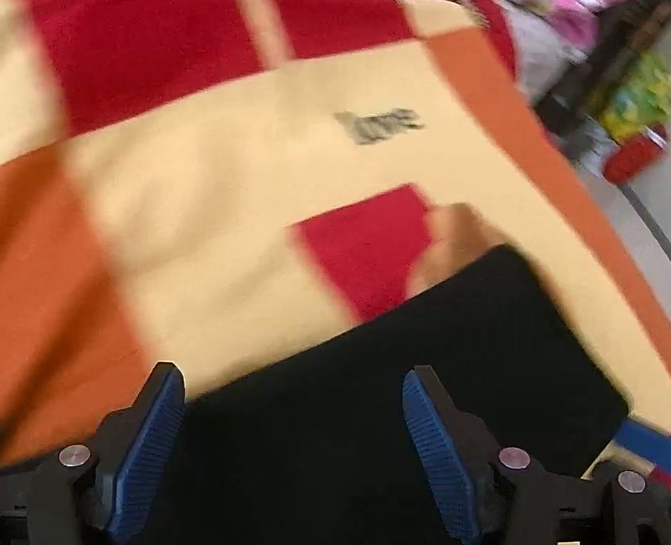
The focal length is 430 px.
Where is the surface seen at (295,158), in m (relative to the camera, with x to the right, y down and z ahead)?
(-0.021, -0.062, 0.228)

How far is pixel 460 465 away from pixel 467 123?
0.875ft

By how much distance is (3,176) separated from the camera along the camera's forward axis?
148 millimetres

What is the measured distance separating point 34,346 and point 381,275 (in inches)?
6.17

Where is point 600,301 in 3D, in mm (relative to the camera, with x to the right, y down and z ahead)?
(178, 19, 248)

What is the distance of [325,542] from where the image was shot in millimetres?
130

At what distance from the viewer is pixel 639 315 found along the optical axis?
253 millimetres

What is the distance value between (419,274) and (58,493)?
187mm

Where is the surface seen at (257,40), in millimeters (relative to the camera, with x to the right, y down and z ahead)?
(-43, -137, 225)

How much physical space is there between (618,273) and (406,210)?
0.576ft

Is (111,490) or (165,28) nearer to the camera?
(111,490)

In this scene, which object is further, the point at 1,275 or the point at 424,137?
the point at 424,137

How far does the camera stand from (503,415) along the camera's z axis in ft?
0.543

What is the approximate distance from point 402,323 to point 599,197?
1.649 meters

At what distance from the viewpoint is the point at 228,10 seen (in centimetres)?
21.3

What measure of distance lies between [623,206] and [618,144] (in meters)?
0.271

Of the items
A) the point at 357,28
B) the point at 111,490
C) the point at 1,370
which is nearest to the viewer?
the point at 111,490

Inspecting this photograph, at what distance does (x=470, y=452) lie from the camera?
8.2cm

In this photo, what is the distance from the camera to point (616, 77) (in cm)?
111.0

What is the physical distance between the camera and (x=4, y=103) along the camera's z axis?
149 millimetres

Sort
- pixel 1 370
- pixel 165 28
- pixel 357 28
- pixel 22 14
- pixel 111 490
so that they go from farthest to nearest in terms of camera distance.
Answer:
pixel 357 28
pixel 165 28
pixel 22 14
pixel 1 370
pixel 111 490

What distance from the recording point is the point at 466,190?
0.261 meters

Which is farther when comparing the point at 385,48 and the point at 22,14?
the point at 385,48
